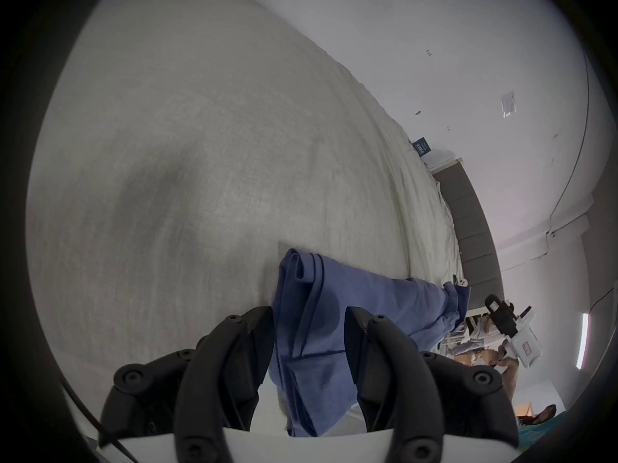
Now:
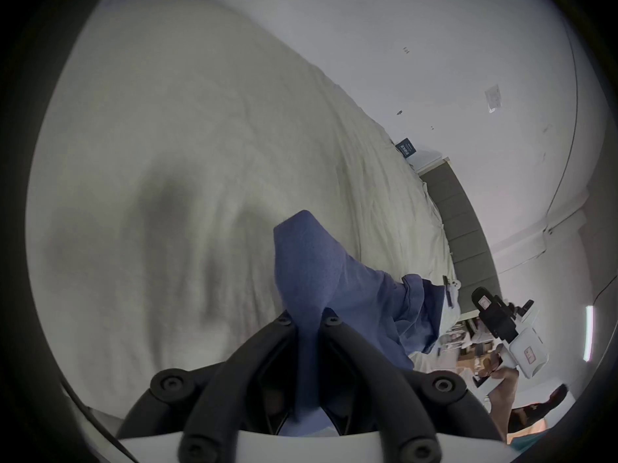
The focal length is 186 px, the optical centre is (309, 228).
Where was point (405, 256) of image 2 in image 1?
[432, 259]
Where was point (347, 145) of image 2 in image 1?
[386, 154]
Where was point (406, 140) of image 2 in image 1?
[422, 139]
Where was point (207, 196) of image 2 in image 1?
[312, 221]
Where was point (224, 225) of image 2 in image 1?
[328, 249]
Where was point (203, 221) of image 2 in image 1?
[313, 247]
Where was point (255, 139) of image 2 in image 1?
[331, 156]
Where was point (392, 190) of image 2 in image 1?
[418, 195]
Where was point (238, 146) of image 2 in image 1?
[321, 165]
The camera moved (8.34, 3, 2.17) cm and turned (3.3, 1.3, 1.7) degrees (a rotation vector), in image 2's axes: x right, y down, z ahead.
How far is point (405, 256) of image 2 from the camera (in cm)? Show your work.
In image 1: (432, 259)
Lens distortion: too large to triangulate
Depth ≈ 41.5 cm
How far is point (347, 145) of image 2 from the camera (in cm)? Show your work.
In image 1: (386, 154)
Lens distortion: too large to triangulate
Depth ≈ 39.2 cm
